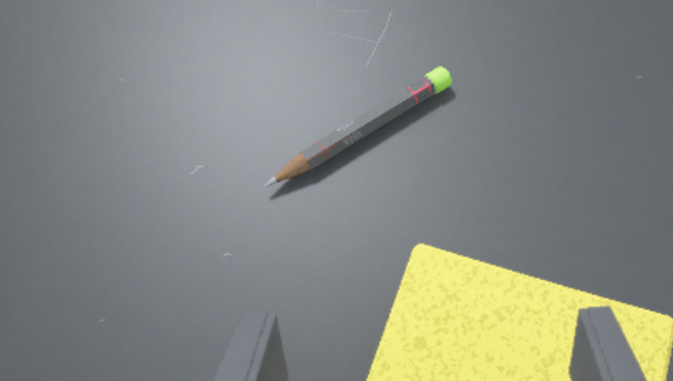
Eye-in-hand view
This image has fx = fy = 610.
**Question:** Checking: how far is the pencil at (365, 125) from my camera right now?
**Answer:** I'd say 0.234 m.

**Question:** Looking at this photo, what's the depth of the spot at pixel (209, 179)?
**Answer:** 0.239 m.

**Question:** What distance is the sponge at (494, 365) from the camera at?
**Answer:** The depth is 0.165 m.

**Question:** What's the z-distance of the spot at pixel (488, 144) from the camera?
**Answer:** It's about 0.234 m away.

**Question:** How far away from the viewer does the spot at pixel (499, 93) sit?
**Answer:** About 0.244 m.

**Question:** Give the depth of the spot at pixel (446, 141) relative to the camera.
**Answer:** It's 0.236 m away.

**Question:** camera to the spot at pixel (221, 48) distance pls
**Answer:** Somewhere near 0.268 m.

